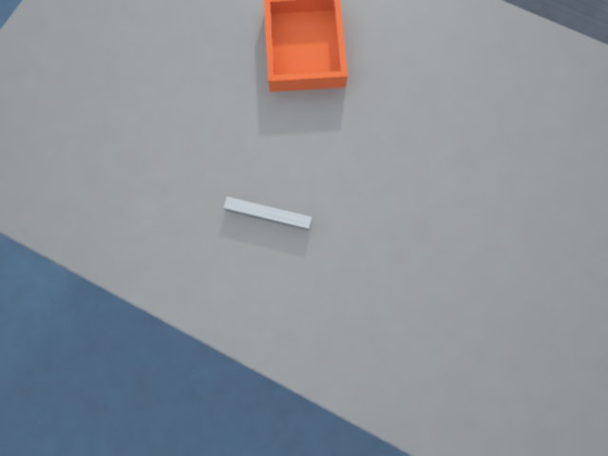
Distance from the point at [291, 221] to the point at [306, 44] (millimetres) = 241
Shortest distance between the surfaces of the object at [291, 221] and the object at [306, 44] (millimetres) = 150
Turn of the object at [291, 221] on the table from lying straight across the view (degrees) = 14
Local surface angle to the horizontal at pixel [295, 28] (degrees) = 0
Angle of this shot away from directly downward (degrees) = 14
